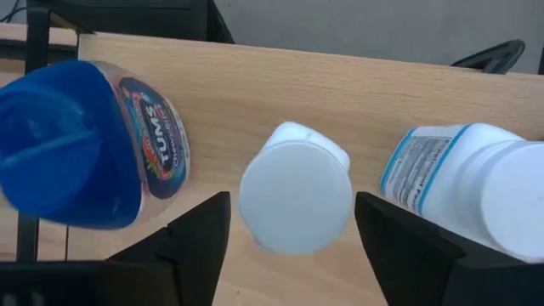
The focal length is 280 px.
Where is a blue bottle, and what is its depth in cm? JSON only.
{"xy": [95, 158], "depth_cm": 9.4}
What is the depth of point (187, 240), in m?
0.067
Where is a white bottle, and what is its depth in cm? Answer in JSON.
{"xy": [463, 172], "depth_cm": 10.3}
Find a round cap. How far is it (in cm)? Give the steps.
Position in the image: (295, 195)
Edges: (295, 140), (295, 253)
Size in pixels = 253 − 140 = 113 px
True size ≈ 3.7 cm
Depth = focal length × true size / size in pixels = 280 × 3.7 / 113 = 9.2 cm
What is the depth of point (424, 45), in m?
0.775
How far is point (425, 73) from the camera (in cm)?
17.4
